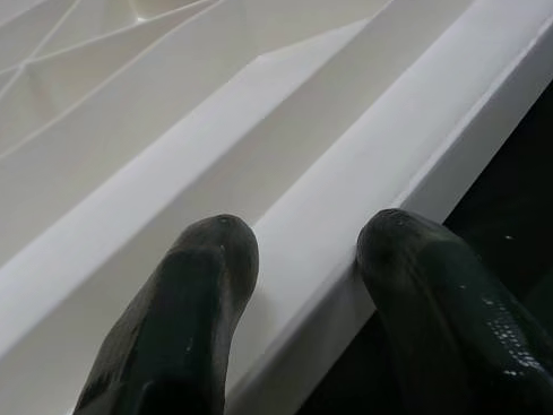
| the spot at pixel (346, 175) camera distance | 5.4 in |
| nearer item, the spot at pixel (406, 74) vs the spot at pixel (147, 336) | The spot at pixel (147, 336) |
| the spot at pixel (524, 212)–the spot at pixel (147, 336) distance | 4.2 in |
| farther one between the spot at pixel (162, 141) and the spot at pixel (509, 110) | The spot at pixel (162, 141) |
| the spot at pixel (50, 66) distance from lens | 6.7 in |
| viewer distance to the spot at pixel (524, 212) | 4.8 in |
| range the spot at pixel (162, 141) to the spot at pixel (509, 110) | 4.5 in |
